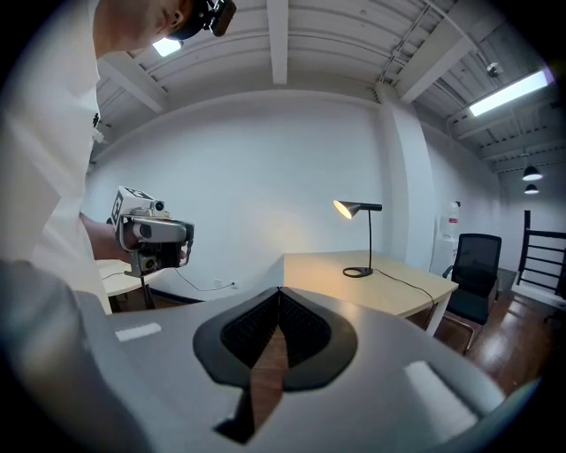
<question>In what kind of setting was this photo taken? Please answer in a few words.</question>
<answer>An indoor office or workroom</answer>
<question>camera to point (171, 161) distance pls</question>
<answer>Close to 1.27 m.</answer>
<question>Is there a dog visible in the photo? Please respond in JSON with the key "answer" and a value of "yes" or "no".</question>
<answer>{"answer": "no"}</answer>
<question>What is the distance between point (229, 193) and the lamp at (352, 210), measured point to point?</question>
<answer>About 1.12 m, straight-line.</answer>
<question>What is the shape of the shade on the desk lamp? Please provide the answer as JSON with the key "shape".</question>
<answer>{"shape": "cone"}</answer>
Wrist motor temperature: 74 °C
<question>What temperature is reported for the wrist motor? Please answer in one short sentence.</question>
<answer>The wrist motor temperature is 74 °C.</answer>
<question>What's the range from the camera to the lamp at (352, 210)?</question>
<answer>About 0.71 m.</answer>
